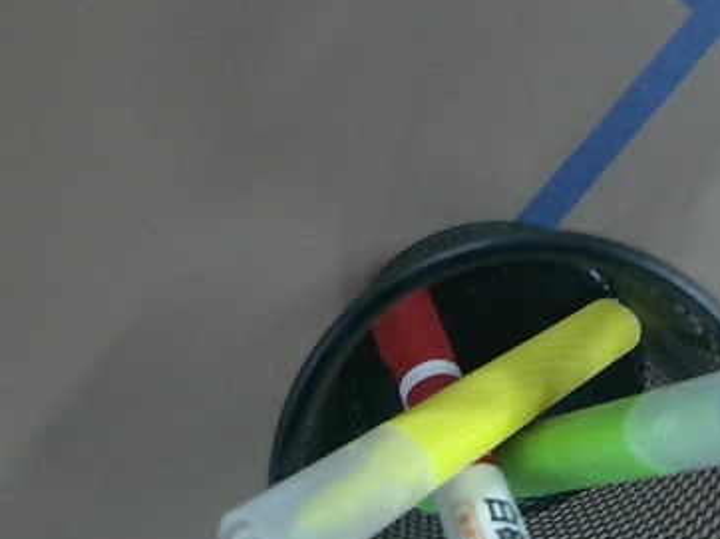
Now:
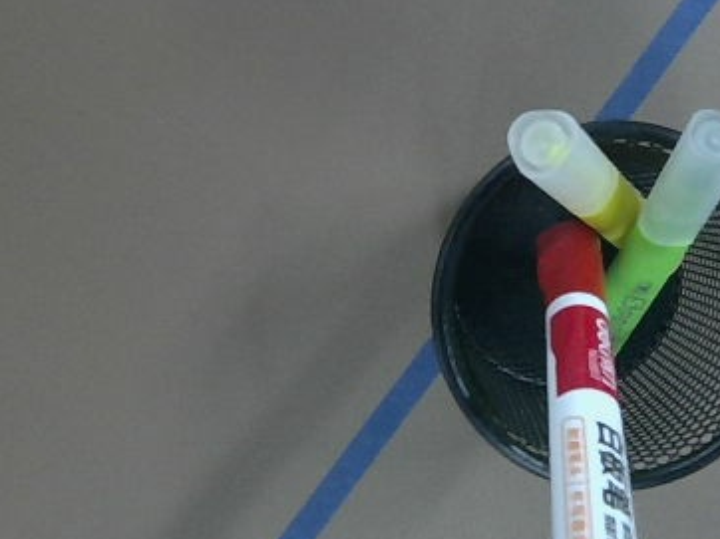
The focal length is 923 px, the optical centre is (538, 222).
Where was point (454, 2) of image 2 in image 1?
[384, 25]
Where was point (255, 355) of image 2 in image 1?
[104, 449]
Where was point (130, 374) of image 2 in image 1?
out of view
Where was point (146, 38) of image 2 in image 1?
out of view
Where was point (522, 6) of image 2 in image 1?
[469, 35]
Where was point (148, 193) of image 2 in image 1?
out of view
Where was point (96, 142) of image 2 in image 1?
out of view
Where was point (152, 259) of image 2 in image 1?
out of view
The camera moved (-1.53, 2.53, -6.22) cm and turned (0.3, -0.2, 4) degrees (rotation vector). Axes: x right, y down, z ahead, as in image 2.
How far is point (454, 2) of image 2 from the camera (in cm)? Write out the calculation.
Same point in image 1: (384, 25)
Lens distortion: small
With the camera's turn undone = (384, 25) rotated by (-0.3, 0.2, -4) degrees = (374, 41)
Disparity in x = 374 − 454 = -80 px
Pixels from centre = 374 − 538 = -164 px
Depth = (focal length × move right − pixels from centre × move ahead) / disparity = (923 × (-1.53) − (-164) × (-6.22)) / (-80) = (-1412.19 − 1020.08) / (-80) = -2432.27 / (-80) = 30.4 cm
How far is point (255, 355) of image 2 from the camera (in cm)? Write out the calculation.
Same point in image 1: (104, 449)
Lens distortion: small
With the camera's turn undone = (104, 449) rotated by (-0.3, 0.2, -4) degrees = (124, 483)
Disparity in x = 124 − 255 = -131 px
Pixels from centre = 124 − 538 = -414 px
Depth = (focal length × move right − pixels from centre × move ahead) / disparity = (923 × (-1.53) − (-414) × (-6.22)) / (-131) = (-1412.19 − 2575.08) / (-131) = -3987.27 / (-131) = 30.4 cm
